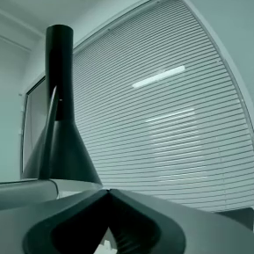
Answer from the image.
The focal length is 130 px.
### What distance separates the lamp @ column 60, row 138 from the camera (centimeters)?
The lamp @ column 60, row 138 sits about 17 cm away.

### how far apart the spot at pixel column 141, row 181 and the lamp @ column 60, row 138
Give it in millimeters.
Close to 547 mm.

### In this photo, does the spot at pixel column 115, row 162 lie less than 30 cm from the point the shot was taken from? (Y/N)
N

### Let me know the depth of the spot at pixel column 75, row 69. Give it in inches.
I'd estimate 41 in.

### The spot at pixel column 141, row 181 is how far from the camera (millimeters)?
Around 629 mm.

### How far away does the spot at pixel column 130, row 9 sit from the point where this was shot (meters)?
Somewhere near 0.83 m.

